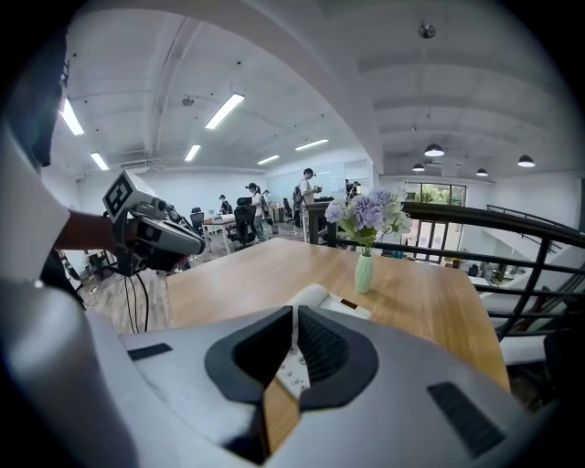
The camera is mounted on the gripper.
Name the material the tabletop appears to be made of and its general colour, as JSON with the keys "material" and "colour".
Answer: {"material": "wood", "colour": "light brown"}
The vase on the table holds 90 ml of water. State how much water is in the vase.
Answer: The vase holds 90 ml of water.
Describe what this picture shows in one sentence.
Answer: A wide-angle view past a gripper's dark jaws shows a wooden table with a vase of purple flowers in a bright, open workspace where people are standing in the background.
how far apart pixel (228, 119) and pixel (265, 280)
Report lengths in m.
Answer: 4.43 meters
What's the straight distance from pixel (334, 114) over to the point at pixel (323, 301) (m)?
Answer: 4.78 meters
